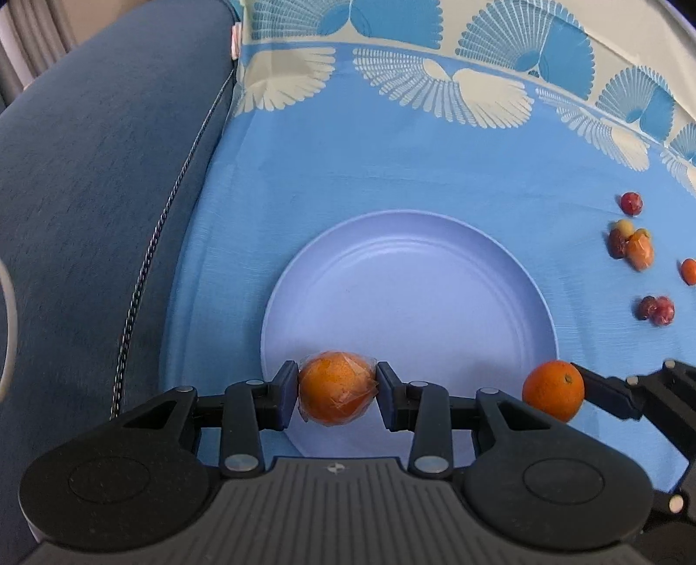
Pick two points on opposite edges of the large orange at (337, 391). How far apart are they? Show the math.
True size ≈ 3.2 cm
Endpoints: (337, 351), (337, 424)
Size in pixels = 424 − 351 = 73 px
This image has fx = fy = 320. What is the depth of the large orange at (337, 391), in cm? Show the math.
Depth = focal length × true size ÷ size in pixels = 320 × 3.2 ÷ 73 = 14.0 cm
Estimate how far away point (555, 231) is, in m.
0.269
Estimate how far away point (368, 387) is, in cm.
13.3
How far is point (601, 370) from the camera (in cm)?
20.3
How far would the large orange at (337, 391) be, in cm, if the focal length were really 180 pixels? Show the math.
Depth = focal length × true size ÷ size in pixels = 180 × 3.2 ÷ 73 = 7.9 cm
